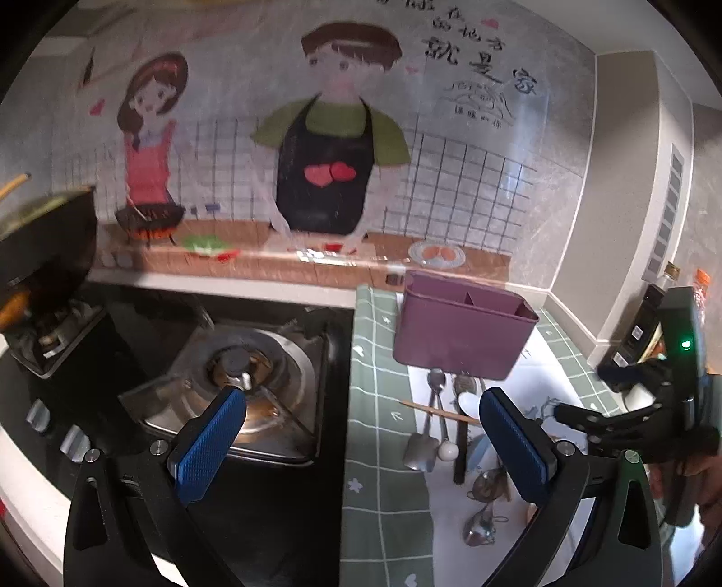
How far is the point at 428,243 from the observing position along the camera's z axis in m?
0.506

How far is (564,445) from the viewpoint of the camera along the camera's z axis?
62 mm

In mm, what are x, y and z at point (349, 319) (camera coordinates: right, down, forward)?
(-21, 22, 444)

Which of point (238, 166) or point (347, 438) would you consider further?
point (238, 166)

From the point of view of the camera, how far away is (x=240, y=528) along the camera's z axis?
0.158 meters

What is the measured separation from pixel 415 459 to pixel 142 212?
0.666 m

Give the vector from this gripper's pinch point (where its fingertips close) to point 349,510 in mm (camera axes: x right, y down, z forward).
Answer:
(-10, 133, 51)

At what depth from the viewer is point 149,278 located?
472 millimetres

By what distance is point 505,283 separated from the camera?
1.796 feet

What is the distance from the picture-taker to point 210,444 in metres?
0.075

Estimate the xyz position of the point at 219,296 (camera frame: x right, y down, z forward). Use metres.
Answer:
(-0.255, -0.016, 0.449)

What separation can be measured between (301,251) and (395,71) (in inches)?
14.79

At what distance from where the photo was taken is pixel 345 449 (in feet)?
0.774

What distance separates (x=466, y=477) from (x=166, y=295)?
0.549 m

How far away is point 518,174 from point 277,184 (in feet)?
1.481

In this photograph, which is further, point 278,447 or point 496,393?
point 278,447

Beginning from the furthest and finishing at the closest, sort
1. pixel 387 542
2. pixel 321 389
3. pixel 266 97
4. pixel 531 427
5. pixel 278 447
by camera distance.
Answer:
pixel 266 97 → pixel 321 389 → pixel 278 447 → pixel 387 542 → pixel 531 427

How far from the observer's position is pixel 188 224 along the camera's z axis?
46.3cm

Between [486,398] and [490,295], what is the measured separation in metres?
0.322

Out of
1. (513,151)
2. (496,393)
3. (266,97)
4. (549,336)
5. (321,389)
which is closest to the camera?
(496,393)

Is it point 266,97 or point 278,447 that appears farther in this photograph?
point 266,97

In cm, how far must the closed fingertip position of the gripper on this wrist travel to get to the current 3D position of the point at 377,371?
22.7

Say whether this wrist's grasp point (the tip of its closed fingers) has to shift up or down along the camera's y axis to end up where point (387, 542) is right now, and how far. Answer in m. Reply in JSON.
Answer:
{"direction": "down", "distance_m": 0.158}

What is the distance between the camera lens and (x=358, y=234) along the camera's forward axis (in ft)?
1.624

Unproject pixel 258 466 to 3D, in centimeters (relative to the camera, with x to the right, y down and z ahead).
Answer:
(-9.6, 15.0, 21.5)

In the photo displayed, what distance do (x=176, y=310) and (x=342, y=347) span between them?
0.291 m

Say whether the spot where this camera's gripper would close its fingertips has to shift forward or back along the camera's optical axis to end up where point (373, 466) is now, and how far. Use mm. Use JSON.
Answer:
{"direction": "forward", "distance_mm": 100}
